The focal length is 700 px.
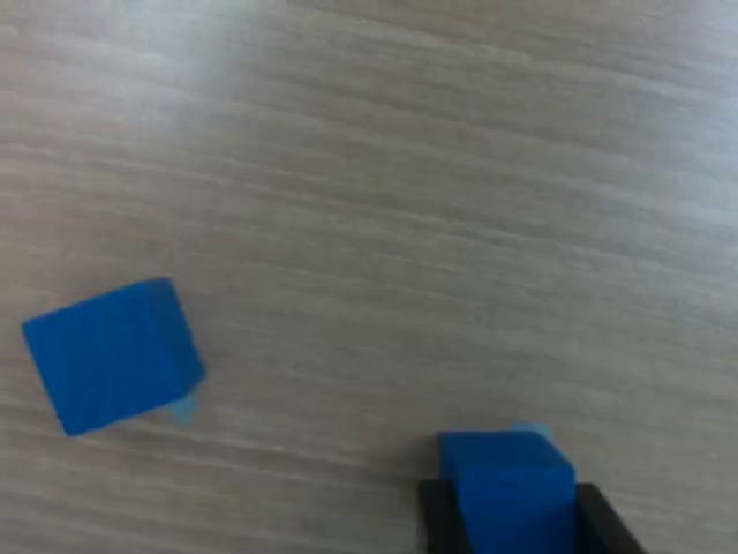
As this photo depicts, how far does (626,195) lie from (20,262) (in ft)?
0.47

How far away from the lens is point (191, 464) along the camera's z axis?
0.17 meters

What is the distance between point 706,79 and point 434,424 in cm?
10.5

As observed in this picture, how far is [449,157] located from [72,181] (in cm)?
8.8

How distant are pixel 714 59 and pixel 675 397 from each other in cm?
8.2

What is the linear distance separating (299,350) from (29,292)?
6.4 centimetres

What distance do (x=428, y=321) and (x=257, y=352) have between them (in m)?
0.04

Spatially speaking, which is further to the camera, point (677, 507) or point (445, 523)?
point (677, 507)

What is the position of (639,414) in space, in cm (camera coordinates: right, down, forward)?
(6.7, 3.4, 17.6)

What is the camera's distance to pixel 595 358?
0.572 ft

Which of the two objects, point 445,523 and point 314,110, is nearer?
point 445,523

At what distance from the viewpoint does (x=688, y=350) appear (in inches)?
6.90

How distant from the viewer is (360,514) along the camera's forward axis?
174 millimetres

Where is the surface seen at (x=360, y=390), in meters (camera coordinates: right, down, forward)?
(-0.002, 0.027, 0.172)

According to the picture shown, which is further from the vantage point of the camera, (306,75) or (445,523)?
(306,75)

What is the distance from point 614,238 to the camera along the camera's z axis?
0.564 feet

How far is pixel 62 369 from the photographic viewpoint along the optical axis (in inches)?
5.58

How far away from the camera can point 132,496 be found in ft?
0.56

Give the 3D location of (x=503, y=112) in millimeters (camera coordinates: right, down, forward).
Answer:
(32, -40, 168)

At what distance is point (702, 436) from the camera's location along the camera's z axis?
0.18 m

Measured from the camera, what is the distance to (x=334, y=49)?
0.17m
